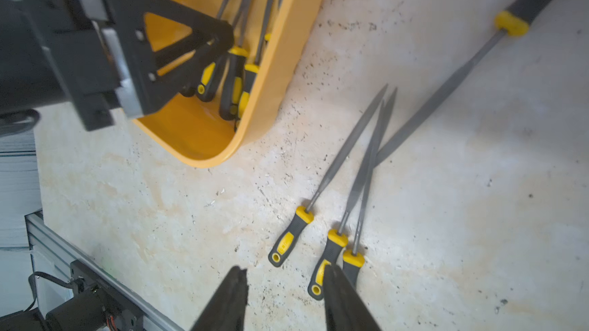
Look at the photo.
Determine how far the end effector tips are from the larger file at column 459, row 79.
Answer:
14.7 cm
